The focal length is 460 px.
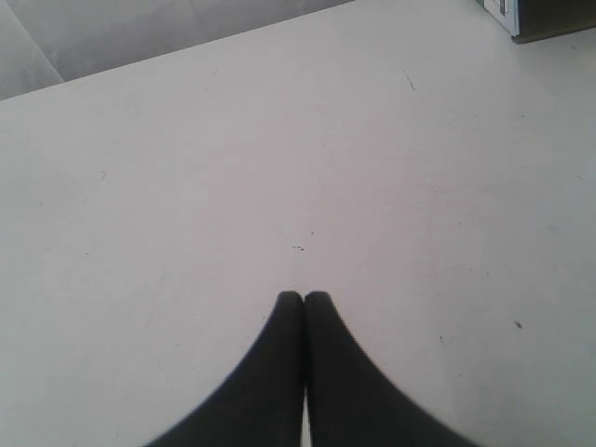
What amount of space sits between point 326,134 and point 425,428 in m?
0.35

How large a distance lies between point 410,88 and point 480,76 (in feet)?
0.20

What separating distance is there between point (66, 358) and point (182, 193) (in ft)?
0.51

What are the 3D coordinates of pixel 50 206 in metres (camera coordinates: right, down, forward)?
(-0.223, 0.003, 0.421)

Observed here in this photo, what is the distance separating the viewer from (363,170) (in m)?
0.35

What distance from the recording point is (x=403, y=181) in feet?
1.10

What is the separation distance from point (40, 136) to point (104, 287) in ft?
1.02

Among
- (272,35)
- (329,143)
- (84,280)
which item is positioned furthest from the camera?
(272,35)

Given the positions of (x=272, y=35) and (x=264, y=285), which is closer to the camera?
(x=264, y=285)

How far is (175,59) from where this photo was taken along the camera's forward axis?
2.095 feet

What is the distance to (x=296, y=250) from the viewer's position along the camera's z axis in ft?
1.00

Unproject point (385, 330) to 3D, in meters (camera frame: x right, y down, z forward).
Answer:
(0.047, 0.068, 0.245)

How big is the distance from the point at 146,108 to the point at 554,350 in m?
0.47

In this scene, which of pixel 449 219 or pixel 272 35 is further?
pixel 272 35

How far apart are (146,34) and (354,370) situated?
26.69 inches

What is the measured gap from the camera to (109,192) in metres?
0.42

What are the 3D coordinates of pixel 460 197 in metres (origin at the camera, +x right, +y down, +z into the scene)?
(0.110, -0.003, 0.308)

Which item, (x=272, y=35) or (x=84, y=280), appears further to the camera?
(x=272, y=35)

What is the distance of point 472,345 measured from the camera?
8.97 inches

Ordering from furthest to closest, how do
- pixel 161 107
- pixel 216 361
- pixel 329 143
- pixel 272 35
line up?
1. pixel 272 35
2. pixel 161 107
3. pixel 329 143
4. pixel 216 361

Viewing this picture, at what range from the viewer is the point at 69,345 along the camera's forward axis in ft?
0.95

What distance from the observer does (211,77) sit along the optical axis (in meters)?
0.56

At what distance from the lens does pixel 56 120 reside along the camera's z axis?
22.35 inches
